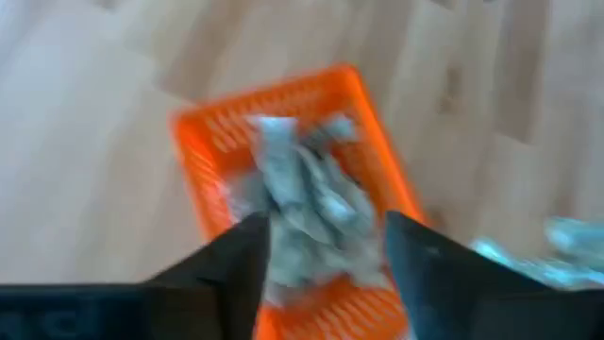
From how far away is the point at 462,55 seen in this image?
26.1cm

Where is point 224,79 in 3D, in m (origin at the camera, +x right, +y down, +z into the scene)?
(-0.059, -0.069, 0.224)

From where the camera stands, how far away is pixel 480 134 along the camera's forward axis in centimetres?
24.6

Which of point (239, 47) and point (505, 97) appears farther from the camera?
point (505, 97)

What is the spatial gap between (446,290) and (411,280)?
18mm

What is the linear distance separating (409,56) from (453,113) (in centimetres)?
6.0

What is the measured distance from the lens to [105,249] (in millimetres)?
190

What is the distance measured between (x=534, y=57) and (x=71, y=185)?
0.383 meters

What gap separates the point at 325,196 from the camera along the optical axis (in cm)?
17.7

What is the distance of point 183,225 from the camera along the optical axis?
0.200 m

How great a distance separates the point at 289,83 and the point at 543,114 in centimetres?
23.0

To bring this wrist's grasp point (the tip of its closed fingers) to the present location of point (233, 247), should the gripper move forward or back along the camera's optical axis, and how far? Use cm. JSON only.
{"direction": "back", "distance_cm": 3.5}

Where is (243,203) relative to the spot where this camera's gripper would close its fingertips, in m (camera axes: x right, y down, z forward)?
(-0.046, -0.001, 0.072)

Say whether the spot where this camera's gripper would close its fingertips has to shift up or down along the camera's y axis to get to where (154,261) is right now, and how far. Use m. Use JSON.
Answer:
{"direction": "down", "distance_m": 0.037}

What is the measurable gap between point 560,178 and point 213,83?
0.938ft

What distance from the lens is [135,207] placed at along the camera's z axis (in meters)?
0.198

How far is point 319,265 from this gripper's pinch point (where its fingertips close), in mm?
79

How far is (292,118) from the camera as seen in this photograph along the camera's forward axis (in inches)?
7.41

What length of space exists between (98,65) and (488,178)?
302 millimetres

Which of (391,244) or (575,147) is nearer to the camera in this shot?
(391,244)

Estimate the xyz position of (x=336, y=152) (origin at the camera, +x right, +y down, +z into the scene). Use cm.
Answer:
(2.1, -1.3, 20.0)

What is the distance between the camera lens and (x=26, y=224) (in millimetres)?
186

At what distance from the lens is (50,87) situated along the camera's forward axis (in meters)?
0.205

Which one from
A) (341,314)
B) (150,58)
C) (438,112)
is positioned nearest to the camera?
(341,314)

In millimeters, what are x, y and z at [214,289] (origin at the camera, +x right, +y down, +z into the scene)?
(-17, 22, 58)

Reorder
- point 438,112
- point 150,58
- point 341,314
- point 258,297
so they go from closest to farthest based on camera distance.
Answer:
point 258,297, point 341,314, point 150,58, point 438,112
